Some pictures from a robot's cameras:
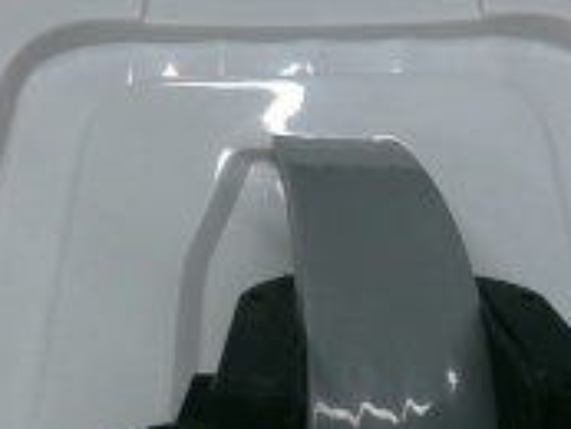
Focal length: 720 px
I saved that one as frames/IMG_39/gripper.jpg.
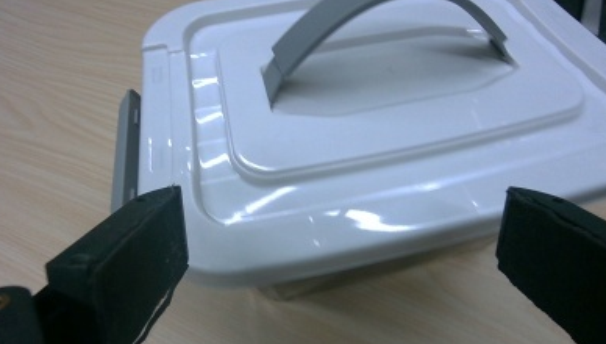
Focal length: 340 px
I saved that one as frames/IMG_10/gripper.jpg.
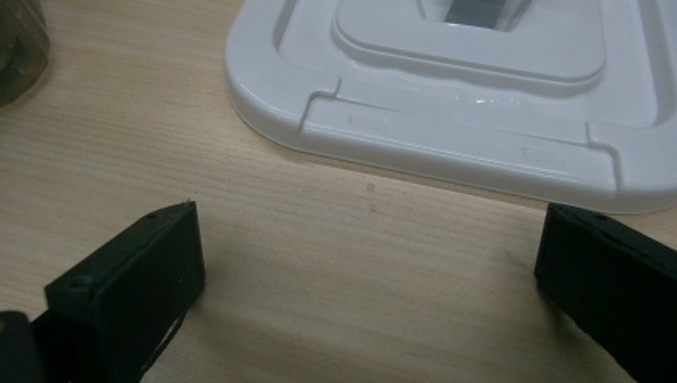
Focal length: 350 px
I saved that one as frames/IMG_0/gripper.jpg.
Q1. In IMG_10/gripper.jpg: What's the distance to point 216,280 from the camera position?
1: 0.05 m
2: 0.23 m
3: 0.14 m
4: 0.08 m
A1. 3

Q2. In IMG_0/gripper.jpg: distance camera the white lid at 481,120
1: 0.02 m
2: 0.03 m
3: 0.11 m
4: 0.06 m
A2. 3

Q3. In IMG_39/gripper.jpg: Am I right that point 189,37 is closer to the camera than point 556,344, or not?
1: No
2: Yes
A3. 1

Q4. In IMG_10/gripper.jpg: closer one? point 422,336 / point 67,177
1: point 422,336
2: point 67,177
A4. 1

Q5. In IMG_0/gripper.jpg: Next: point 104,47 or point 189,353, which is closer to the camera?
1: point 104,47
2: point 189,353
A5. 2

